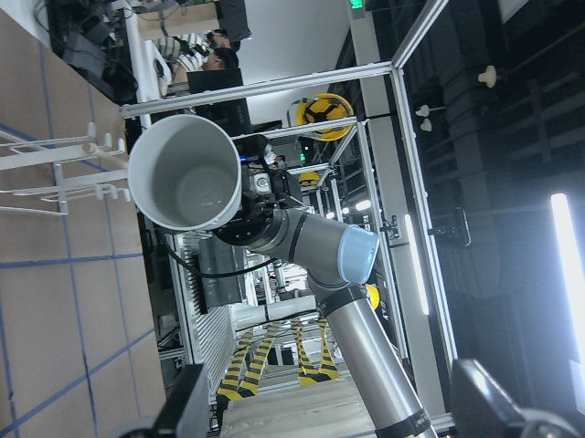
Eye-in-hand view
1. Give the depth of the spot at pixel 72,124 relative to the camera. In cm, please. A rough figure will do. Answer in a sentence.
The spot at pixel 72,124 appears at a camera distance of 102 cm.
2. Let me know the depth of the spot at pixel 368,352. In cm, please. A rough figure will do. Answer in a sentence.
From the lens, the spot at pixel 368,352 is about 61 cm away.
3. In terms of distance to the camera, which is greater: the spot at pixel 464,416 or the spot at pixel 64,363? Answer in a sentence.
Looking at the spot at pixel 464,416 and the spot at pixel 64,363, the one further back is the spot at pixel 64,363.
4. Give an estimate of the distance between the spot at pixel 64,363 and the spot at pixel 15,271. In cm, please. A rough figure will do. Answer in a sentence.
Between the spot at pixel 64,363 and the spot at pixel 15,271, the distance is 21 cm.
